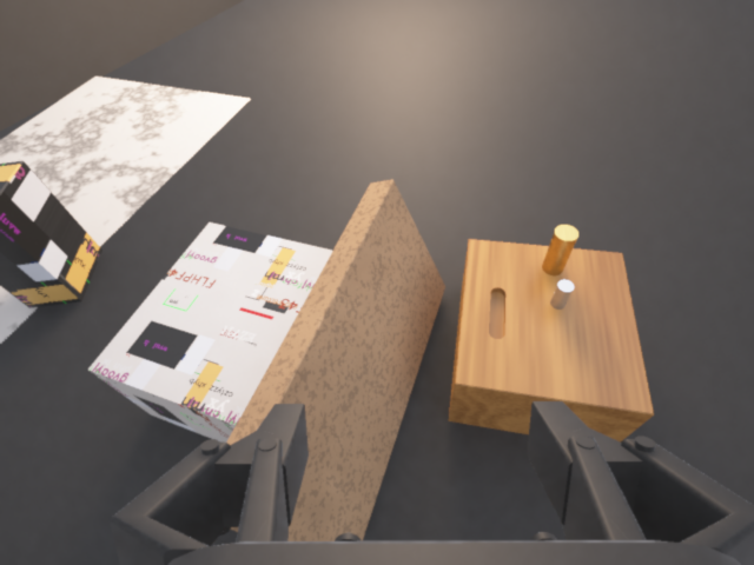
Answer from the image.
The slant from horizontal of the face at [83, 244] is 90°.
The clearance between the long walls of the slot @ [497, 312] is 0.8 cm.
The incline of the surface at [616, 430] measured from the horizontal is 90°.
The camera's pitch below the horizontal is 52°.
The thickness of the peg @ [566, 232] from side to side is 1.1 cm.
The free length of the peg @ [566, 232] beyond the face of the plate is 2.8 cm.
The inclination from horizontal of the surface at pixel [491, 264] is 0°.
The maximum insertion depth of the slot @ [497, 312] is 0.4 cm.
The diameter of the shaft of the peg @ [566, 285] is 0.7 cm.
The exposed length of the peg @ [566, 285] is 1.5 cm.
